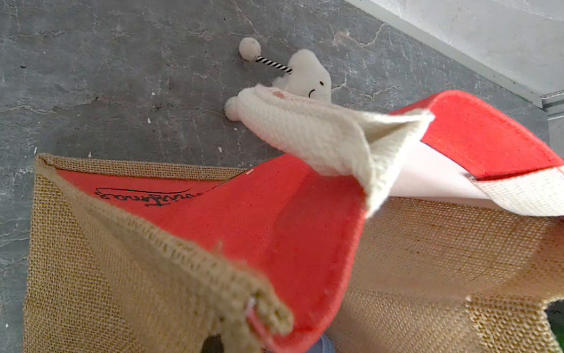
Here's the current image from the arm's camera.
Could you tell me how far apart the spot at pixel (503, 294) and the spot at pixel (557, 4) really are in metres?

0.483

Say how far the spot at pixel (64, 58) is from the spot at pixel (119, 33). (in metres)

0.052

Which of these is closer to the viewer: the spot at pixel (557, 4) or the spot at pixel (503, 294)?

spot at pixel (503, 294)

